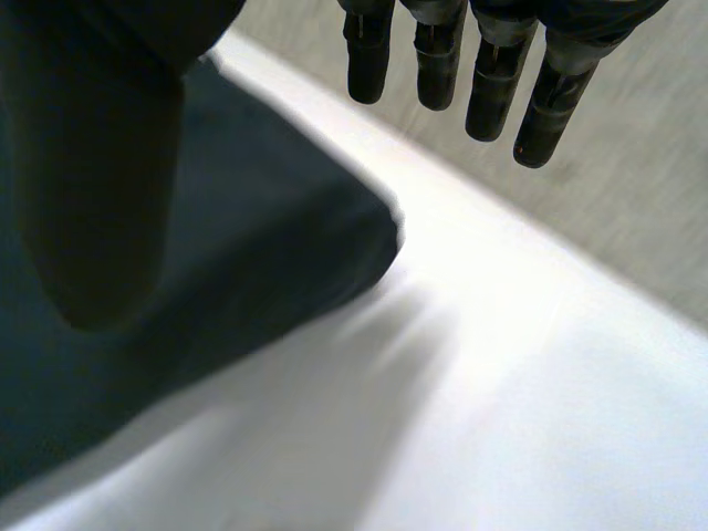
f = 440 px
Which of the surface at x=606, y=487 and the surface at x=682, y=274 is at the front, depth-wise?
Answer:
The surface at x=606, y=487.
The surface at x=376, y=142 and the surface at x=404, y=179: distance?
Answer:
10.0 cm.
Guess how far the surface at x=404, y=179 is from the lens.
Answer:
46.9 cm.
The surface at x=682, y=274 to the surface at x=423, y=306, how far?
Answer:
39.4 cm.
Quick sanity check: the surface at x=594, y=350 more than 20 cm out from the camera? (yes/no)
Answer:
Yes.
